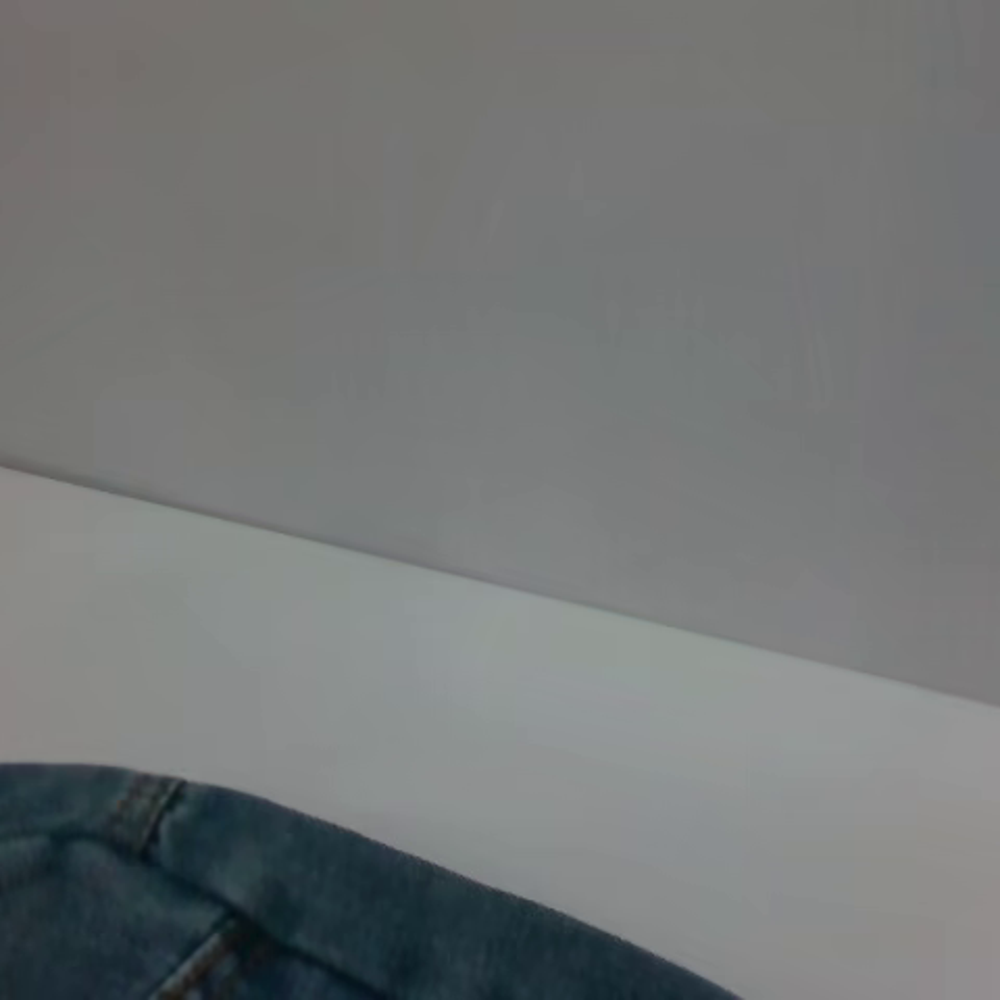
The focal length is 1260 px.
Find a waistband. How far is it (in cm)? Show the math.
Location: (407, 928)
Opposite edges: (311, 959), (352, 834)
Span in pixels = sqrt((352 - 311)^2 + (959 - 834)^2) = 132 px
Physical span ≈ 3.4 cm
Depth = focal length * physical span / span in pixels = 1260 * 3.4 / 132 = 32.5 cm
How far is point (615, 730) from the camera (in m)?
0.40
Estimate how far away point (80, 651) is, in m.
0.46
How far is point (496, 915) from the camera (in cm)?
31.3
